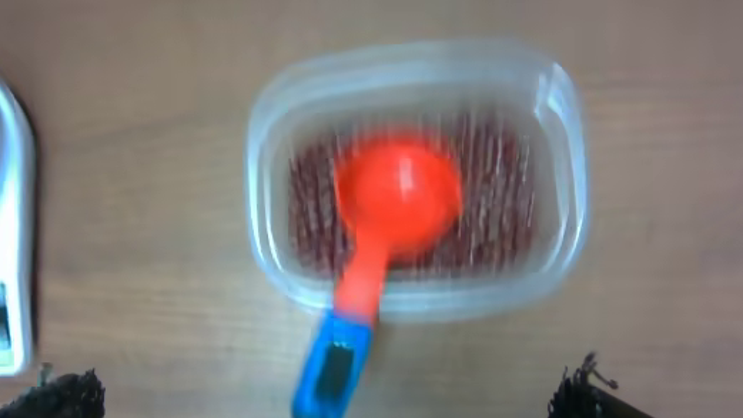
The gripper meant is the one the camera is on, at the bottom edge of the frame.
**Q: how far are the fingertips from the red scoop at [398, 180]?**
0.169 m.

